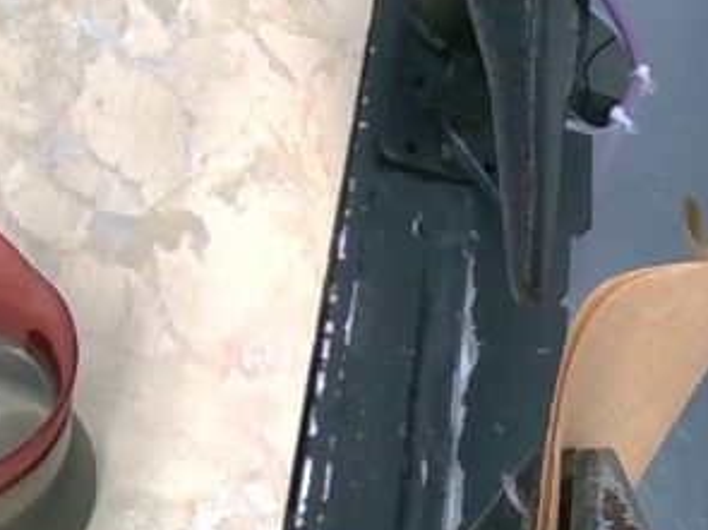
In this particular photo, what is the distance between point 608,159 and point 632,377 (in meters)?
0.407

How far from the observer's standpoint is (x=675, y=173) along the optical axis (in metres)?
0.550

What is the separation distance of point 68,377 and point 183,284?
16.3 cm

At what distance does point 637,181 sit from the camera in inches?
21.22

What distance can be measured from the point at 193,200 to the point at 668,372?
1.133 ft

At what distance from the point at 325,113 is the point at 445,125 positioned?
0.058 meters

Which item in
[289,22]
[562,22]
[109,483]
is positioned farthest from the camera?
[289,22]

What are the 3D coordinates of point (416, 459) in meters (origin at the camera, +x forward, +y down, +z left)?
(0.443, 0.082, -0.027)

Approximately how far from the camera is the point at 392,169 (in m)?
0.508

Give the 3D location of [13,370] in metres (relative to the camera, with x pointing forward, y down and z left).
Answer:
(0.371, 0.035, 0.106)

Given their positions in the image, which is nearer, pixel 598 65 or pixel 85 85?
pixel 85 85

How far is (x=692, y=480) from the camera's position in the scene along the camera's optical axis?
462 mm

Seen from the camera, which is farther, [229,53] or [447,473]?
[229,53]

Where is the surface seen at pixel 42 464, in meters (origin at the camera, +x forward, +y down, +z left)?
(0.315, 0.055, 0.083)

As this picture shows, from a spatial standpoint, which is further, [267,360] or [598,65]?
[598,65]

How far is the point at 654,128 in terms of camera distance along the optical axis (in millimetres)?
560

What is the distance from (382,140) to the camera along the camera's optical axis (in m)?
0.508

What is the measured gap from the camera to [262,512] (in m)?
0.424

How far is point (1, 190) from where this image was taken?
1.519 feet

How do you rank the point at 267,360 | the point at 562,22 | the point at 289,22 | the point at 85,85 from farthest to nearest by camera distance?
the point at 289,22 → the point at 85,85 → the point at 267,360 → the point at 562,22

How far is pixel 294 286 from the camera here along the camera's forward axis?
0.473 m

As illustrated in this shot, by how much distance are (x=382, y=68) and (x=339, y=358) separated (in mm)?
159
